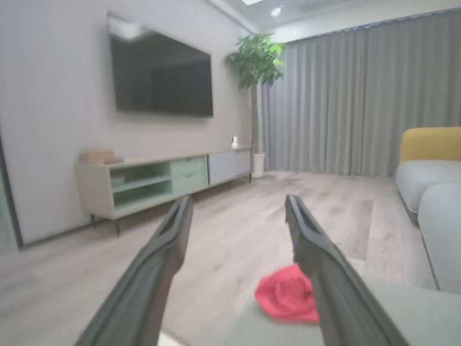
Prompt: Suppose a caption reads 'the tall plant located at (259,58) appears on the right side of the dark television located at (160,77)'. Is the caption correct?
Response: Yes

Prompt: To keep the tall plant located at (259,58) from colliding with the dark television located at (160,77), which sideways direction in the image should it not be moved, right or left?
Response: Left

